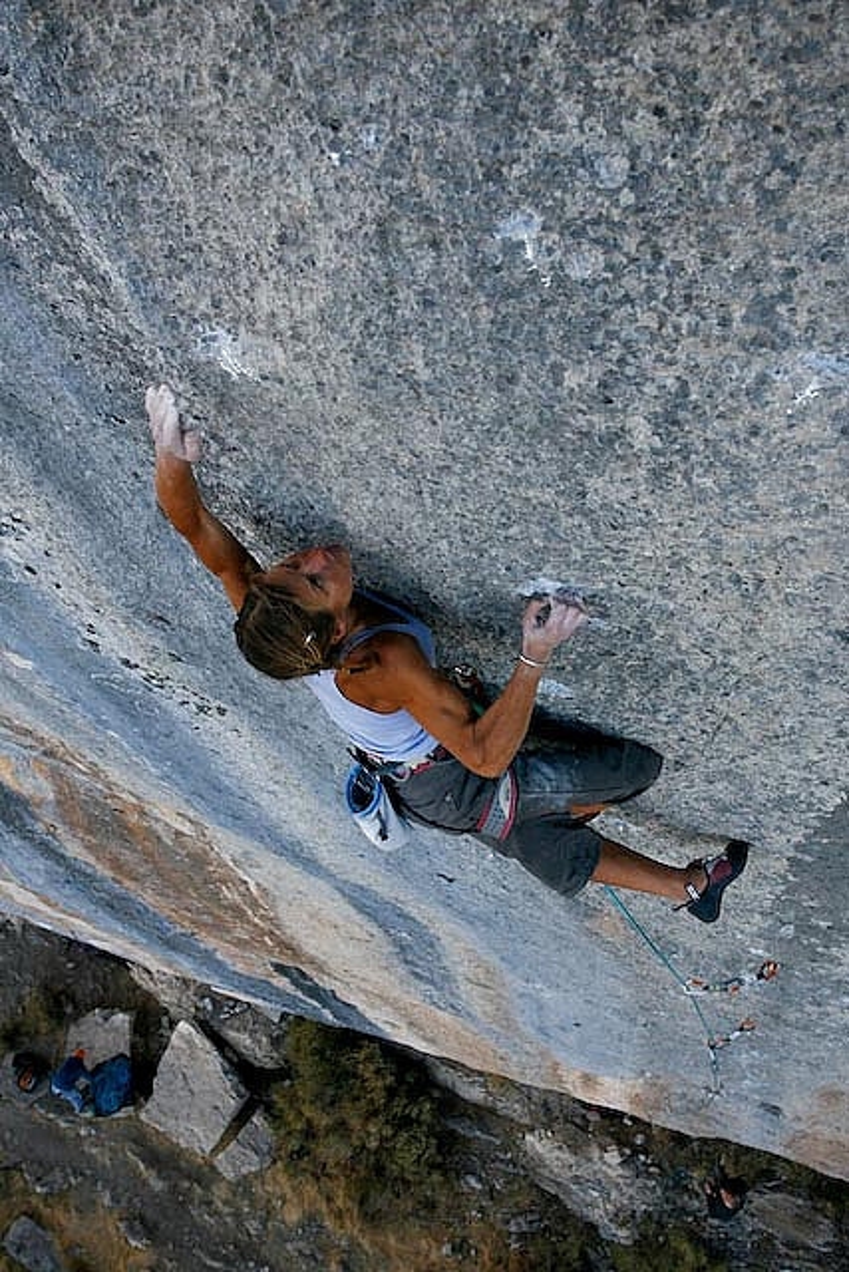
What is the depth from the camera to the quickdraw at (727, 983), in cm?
268.4
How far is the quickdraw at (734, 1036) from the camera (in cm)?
300.3
